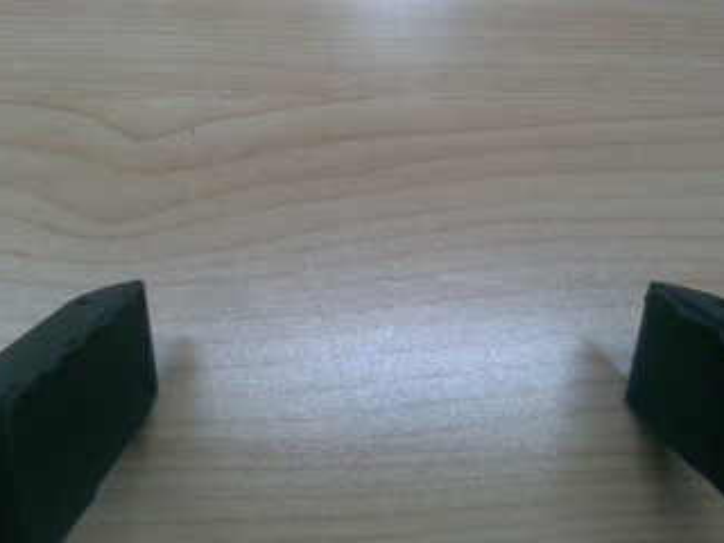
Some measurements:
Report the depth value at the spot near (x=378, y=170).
116 millimeters.
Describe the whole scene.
A light surface with a wood-grain pattern fills the view, with a soft patch of reflected light near the middle. Two dark gripper fingers reach in from the lower left and right edges, and nothing lies between them.
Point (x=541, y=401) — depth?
92 millimeters.
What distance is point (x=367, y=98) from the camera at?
126 millimeters.
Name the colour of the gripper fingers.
The gripper fingers are black.
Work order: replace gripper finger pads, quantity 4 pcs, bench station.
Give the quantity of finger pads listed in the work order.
The work order lists 4 pcs.
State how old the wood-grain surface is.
Can't tell its age from the photo.
